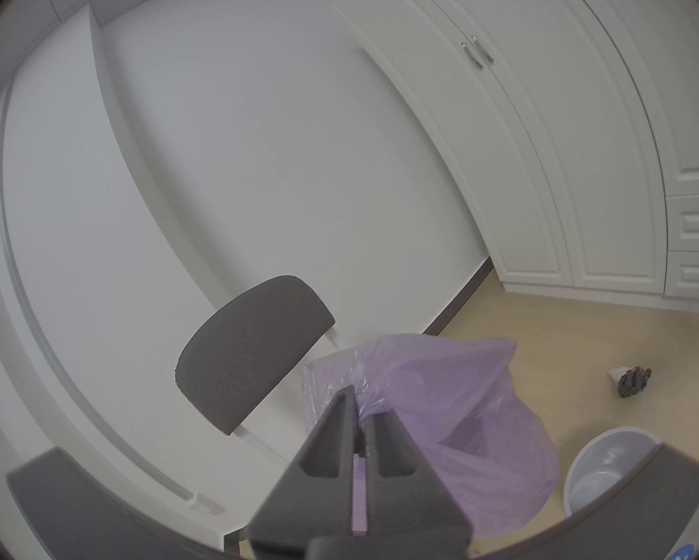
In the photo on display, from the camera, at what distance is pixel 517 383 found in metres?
0.648

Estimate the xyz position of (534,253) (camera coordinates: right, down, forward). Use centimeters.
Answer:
(80.8, -11.5, 77.9)

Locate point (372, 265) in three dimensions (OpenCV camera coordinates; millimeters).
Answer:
(104, -66, 1002)

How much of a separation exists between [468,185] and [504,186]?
177 millimetres

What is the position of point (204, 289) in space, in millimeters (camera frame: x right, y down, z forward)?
(-411, 28, 559)

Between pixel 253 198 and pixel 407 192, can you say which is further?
pixel 407 192

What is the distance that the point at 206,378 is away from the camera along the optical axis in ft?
1.214

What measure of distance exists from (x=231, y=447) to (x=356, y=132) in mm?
1364

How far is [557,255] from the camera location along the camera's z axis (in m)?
0.682

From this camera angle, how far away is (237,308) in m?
0.458

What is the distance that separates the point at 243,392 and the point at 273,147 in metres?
0.890

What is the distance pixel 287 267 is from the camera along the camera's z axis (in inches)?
34.35

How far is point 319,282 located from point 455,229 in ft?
2.747

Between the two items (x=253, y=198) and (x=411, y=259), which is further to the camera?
(x=411, y=259)

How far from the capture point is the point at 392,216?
102.2 centimetres

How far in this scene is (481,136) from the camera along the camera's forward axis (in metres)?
0.661

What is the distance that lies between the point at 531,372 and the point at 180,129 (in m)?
1.699

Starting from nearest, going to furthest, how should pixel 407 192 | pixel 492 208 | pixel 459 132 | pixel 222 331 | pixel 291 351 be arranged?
pixel 222 331
pixel 291 351
pixel 459 132
pixel 492 208
pixel 407 192

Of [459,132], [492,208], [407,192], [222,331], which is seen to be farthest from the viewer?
[407,192]

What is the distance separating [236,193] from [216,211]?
10.4 cm

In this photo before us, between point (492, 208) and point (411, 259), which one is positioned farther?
point (411, 259)

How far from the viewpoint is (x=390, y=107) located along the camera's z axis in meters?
0.981

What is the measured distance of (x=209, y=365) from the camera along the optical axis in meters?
0.383
